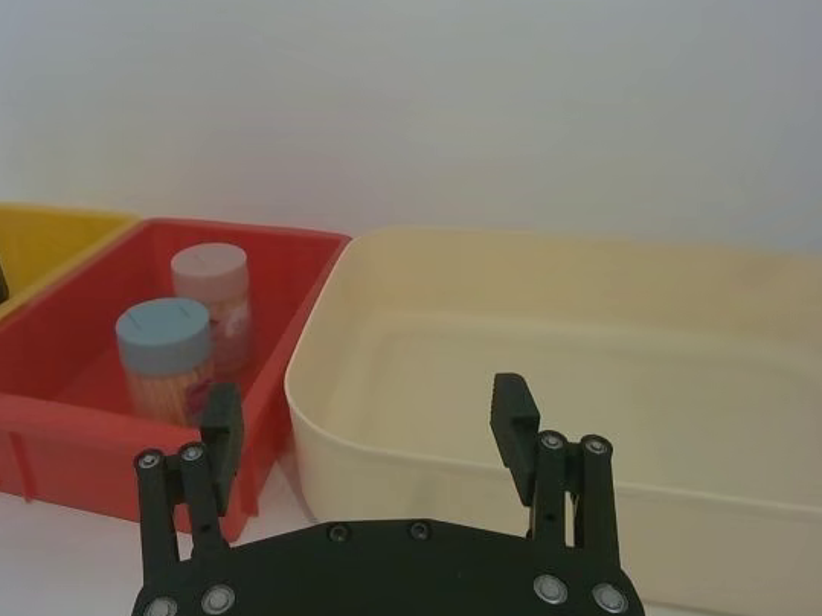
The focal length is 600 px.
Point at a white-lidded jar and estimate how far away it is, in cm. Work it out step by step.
Location: (211, 275)
Opposite edges: (206, 245), (222, 372)
Apparent span = sqrt((222 - 206)^2 + (372 - 245)^2) = 128 px
Physical span: about 8.7 cm
Distance = focal length * physical span / apparent span = 600 * 8.7 / 128 = 40.8 cm
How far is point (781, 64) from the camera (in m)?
0.419
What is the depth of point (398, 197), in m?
0.523
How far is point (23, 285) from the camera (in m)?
0.532
